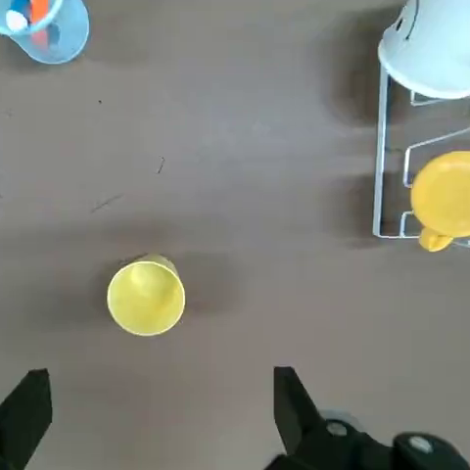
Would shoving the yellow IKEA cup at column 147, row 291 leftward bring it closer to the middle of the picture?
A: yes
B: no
B
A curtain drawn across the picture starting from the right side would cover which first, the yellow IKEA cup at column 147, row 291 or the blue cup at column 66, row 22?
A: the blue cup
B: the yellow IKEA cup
B
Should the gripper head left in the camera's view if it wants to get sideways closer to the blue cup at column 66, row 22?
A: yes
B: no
A
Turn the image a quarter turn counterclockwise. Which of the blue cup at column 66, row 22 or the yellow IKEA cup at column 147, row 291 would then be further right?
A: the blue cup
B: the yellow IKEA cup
B
